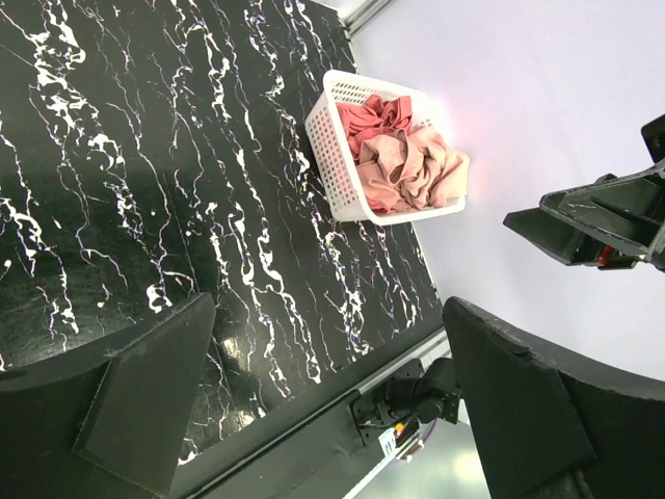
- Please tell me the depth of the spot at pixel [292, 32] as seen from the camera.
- 775 mm.
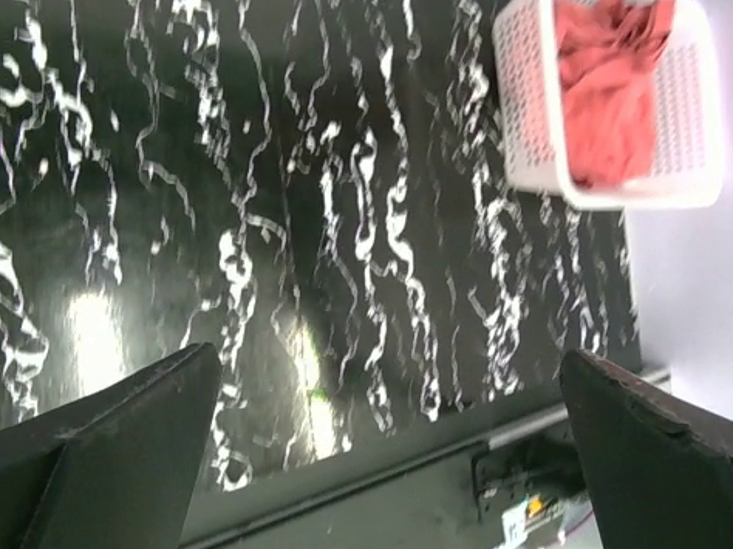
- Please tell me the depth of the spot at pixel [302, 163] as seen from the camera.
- 533 mm.
